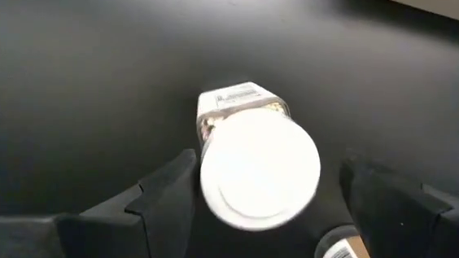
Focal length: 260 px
The distance from the fingertips to the white-lidded jar near 260,168 is 2.1 cm.
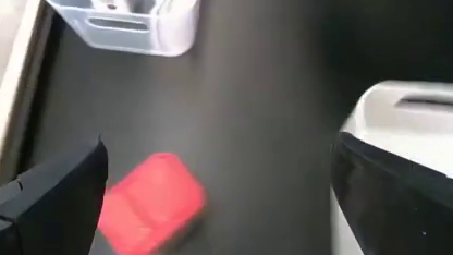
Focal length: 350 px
The distance from the fingertips to the red block near 150,203 is 16.9 cm.
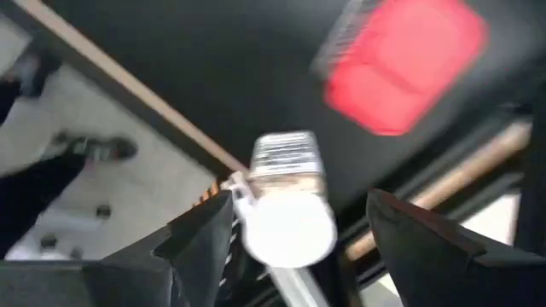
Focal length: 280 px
The distance from the fingertips to the white-lidded jar near 286,214 is 4.0 cm.
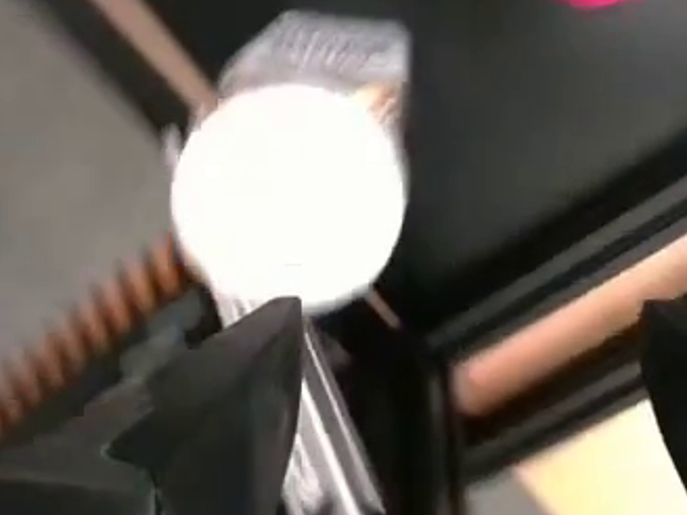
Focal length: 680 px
The distance from the fingertips to the white-lidded jar near 292,187 is 4.7 cm.
